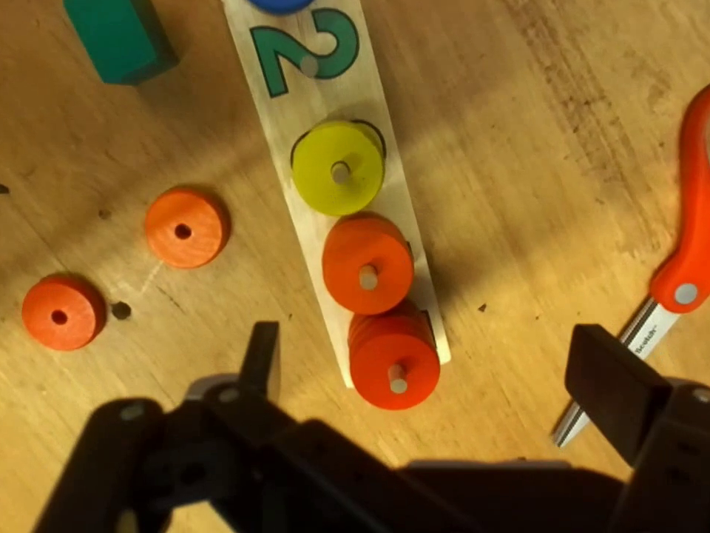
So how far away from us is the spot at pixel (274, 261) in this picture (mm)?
That's 258 mm.
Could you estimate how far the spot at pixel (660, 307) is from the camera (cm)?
The depth is 26.8 cm.
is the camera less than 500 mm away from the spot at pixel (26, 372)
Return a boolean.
True
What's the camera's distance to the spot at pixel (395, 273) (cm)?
21.5 cm.
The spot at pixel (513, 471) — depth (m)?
Approximately 0.096 m.
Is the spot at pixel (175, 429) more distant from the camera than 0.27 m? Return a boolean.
False
